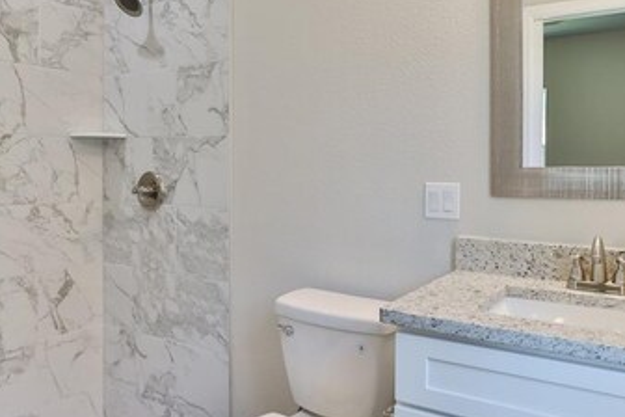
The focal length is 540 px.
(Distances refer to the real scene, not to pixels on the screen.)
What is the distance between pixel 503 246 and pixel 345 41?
83 centimetres

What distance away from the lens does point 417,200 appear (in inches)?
65.9

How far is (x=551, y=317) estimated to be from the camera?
1.35 meters

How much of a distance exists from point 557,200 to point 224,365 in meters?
1.37

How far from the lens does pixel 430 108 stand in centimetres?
163

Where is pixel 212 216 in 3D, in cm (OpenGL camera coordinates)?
(-39, -3, -211)

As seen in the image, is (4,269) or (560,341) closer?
(560,341)

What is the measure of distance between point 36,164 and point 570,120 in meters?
1.98

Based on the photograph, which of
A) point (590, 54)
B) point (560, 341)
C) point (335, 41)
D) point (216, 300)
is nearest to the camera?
point (560, 341)

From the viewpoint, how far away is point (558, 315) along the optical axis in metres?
1.34

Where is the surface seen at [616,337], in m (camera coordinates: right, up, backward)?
(0.57, -0.24, -1.01)

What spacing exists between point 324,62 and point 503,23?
1.97 ft

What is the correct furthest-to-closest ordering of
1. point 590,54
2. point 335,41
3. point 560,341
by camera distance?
1. point 335,41
2. point 590,54
3. point 560,341

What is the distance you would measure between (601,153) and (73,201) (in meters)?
2.04

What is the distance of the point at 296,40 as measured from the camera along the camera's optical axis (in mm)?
1870

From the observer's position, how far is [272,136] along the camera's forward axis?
195 cm

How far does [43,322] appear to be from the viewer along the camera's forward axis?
7.45 feet

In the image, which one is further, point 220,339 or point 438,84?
point 220,339

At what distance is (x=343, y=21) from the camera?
5.80ft

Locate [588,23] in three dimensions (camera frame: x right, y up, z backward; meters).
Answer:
(0.75, 0.50, -1.41)

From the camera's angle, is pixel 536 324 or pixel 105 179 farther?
pixel 105 179

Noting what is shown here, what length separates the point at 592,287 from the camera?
1348mm

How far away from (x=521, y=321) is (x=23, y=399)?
1.99 meters
